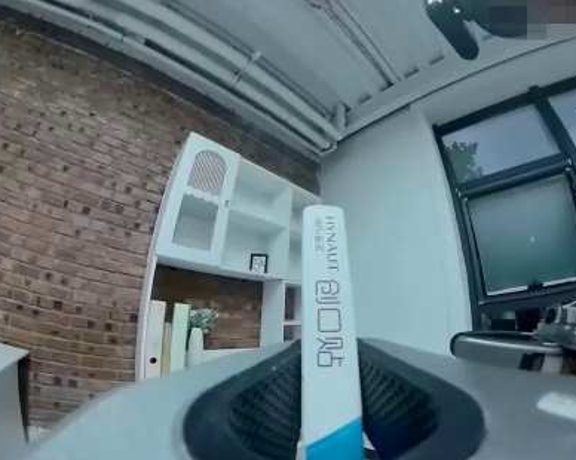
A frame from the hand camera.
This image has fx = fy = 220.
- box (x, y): 331,362
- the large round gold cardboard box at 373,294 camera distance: No large round gold cardboard box visible
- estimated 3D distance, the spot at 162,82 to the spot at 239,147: 0.74 meters
